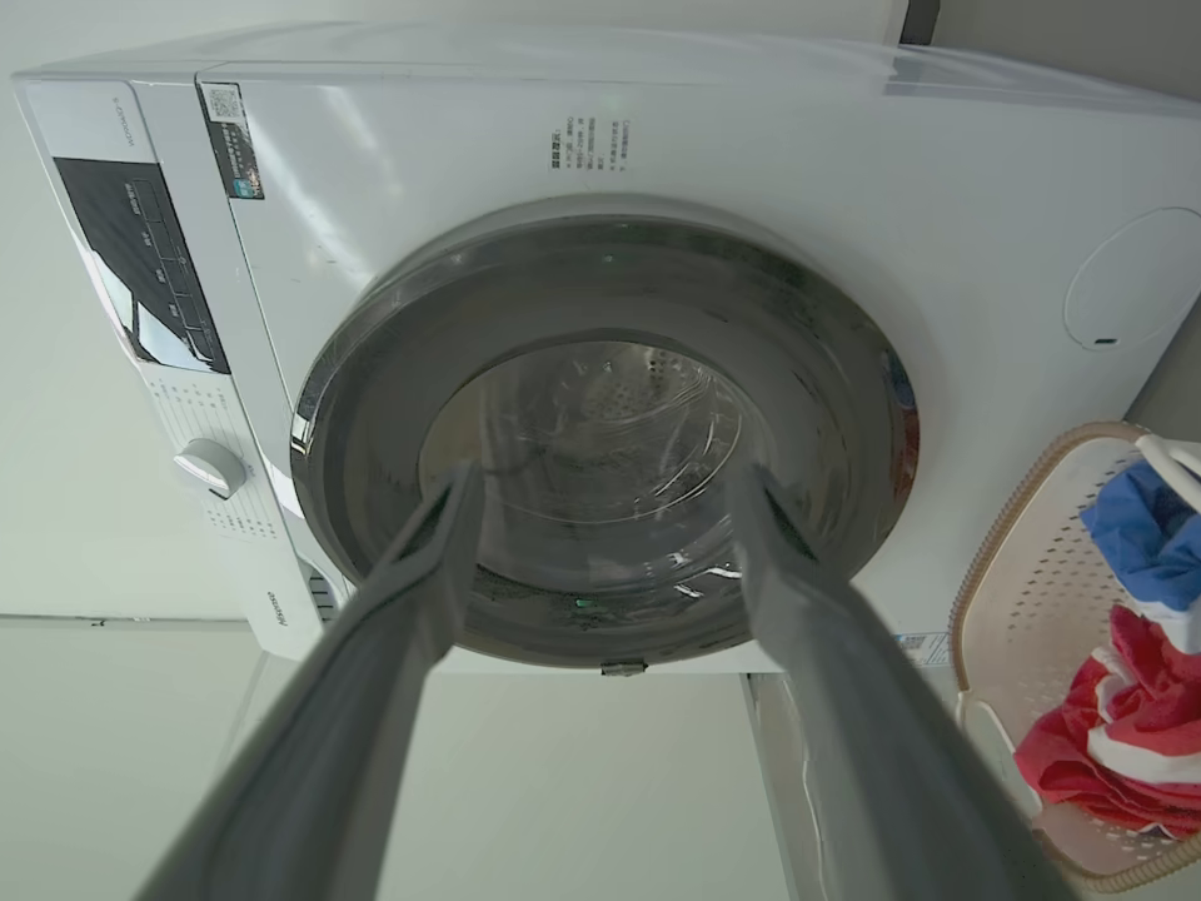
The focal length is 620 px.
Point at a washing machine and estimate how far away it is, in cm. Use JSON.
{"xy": [621, 260], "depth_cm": 36.2}
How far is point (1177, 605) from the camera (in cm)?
36.0
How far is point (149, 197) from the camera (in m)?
0.393
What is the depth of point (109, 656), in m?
1.401
